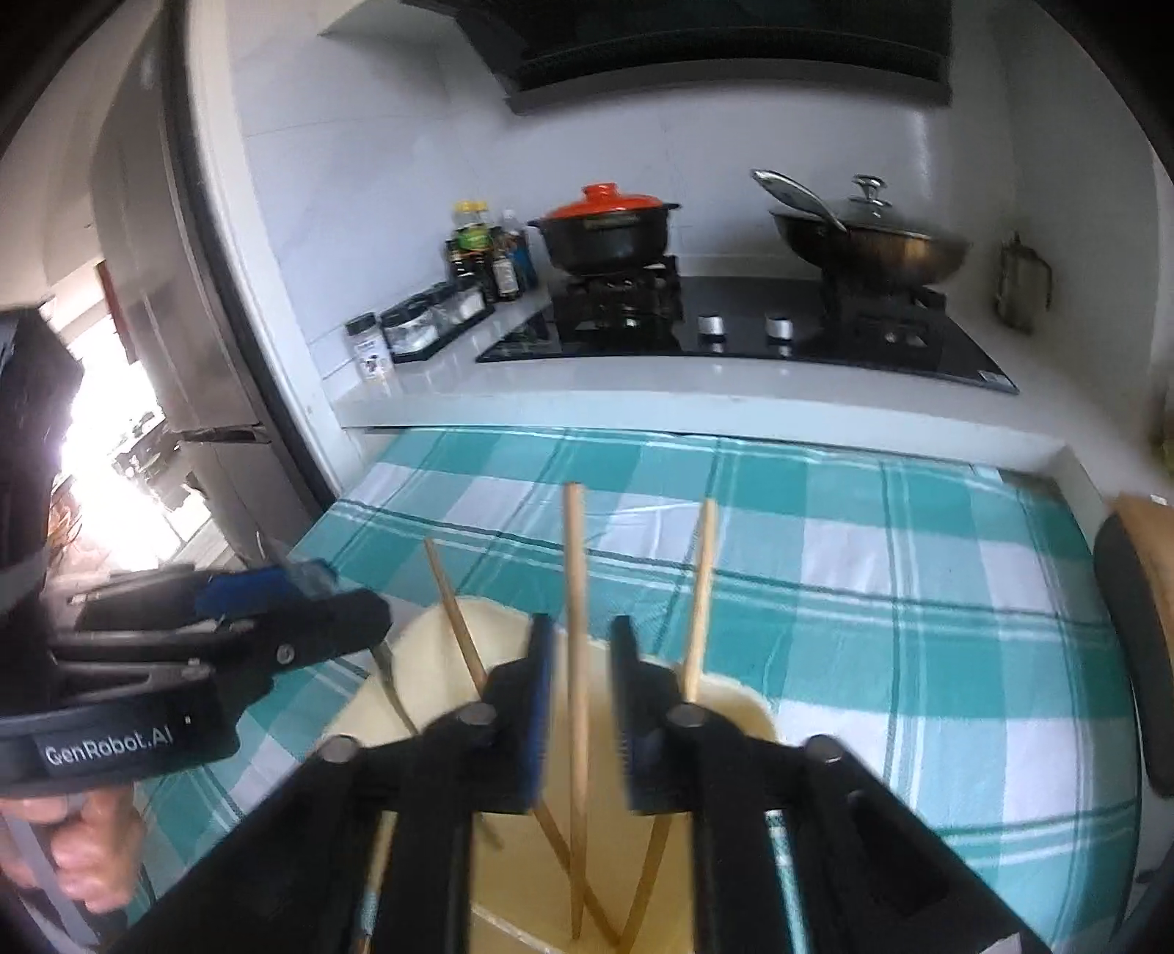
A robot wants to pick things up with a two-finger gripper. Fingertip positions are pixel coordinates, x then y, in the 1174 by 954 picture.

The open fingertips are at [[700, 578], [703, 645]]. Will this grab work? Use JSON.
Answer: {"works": false, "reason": "too_narrow"}

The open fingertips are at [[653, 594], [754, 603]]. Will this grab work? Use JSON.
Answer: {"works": true}

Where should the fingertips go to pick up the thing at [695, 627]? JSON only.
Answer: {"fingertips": [[670, 589], [738, 594]]}

